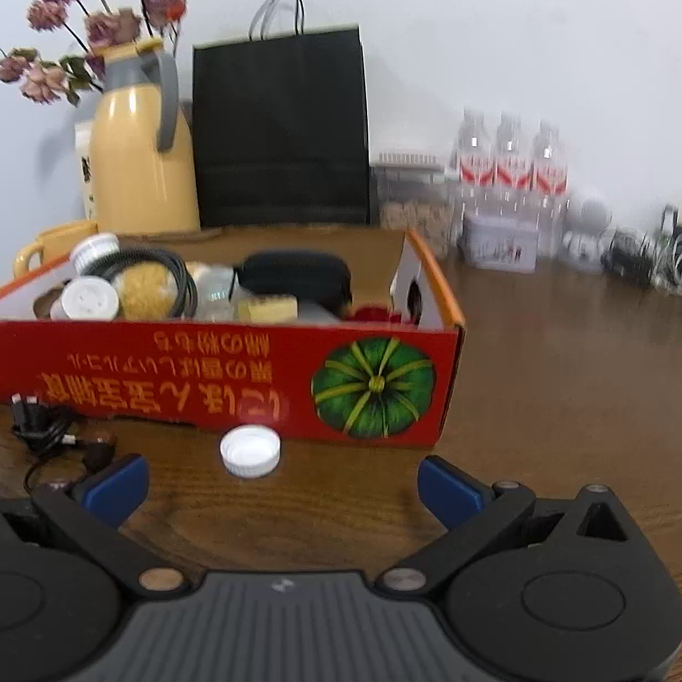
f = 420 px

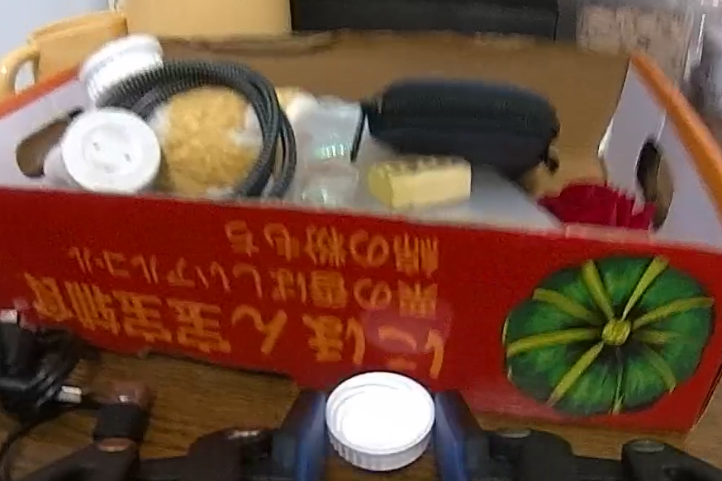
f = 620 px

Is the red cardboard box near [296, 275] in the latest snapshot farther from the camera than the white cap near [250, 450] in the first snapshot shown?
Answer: No.
